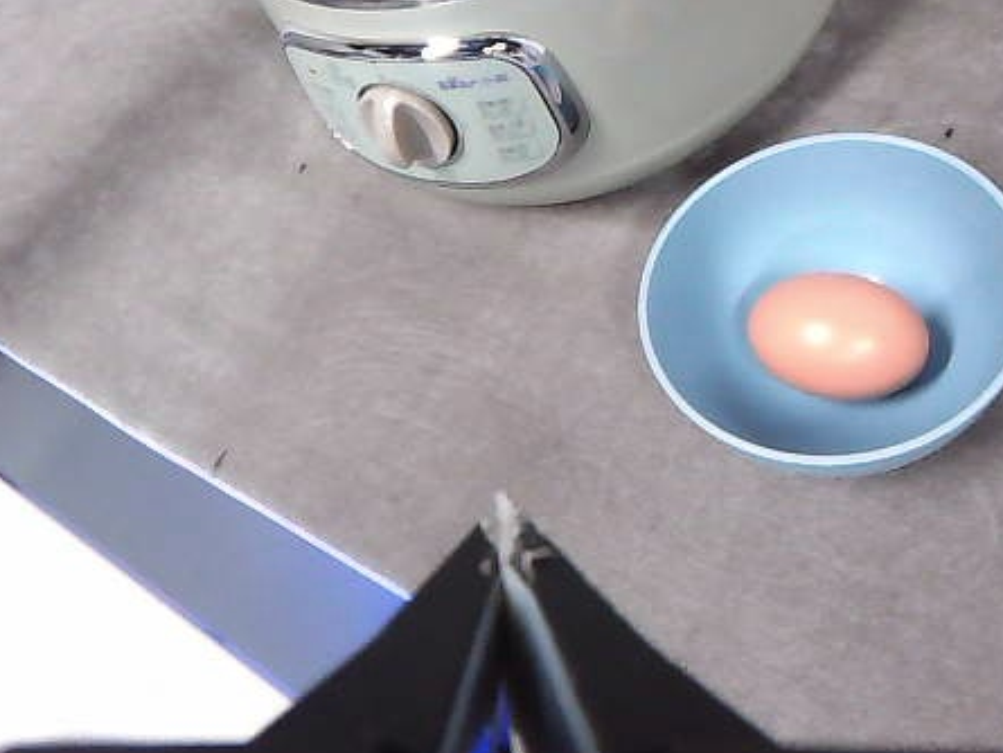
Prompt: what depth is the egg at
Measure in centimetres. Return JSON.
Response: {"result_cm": 33.2}

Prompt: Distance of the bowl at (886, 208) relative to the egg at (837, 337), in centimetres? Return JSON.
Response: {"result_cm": 5.6}

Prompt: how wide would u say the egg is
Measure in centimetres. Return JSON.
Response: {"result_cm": 5.7}

